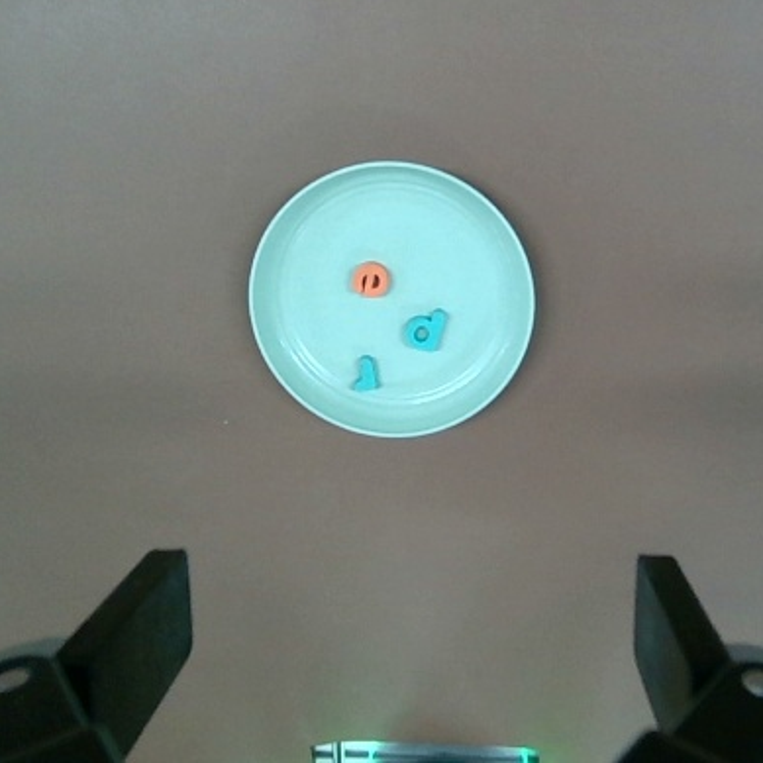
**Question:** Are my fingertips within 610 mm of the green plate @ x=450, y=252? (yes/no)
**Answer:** Yes.

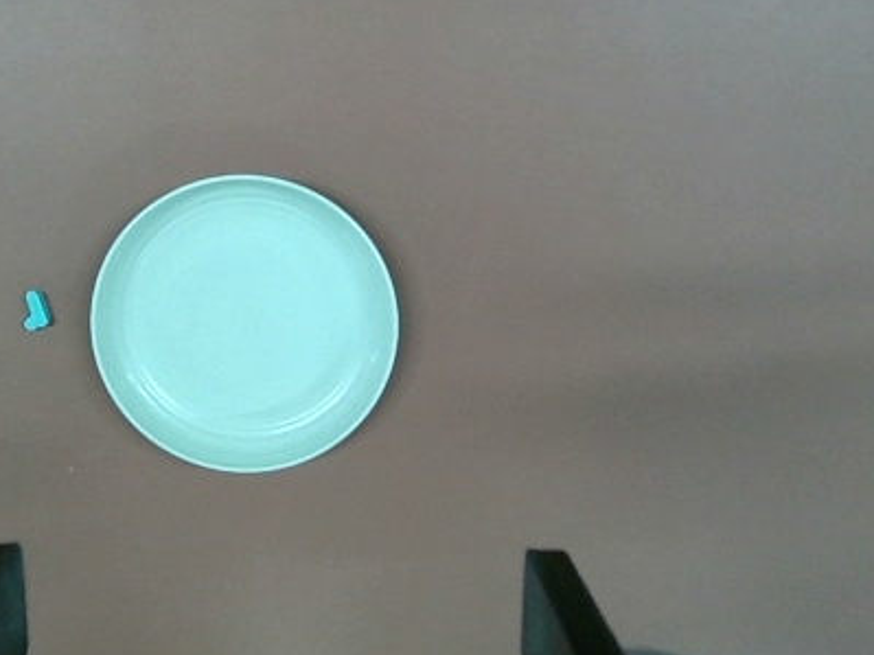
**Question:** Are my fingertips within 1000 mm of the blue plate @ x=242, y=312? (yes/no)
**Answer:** Yes.

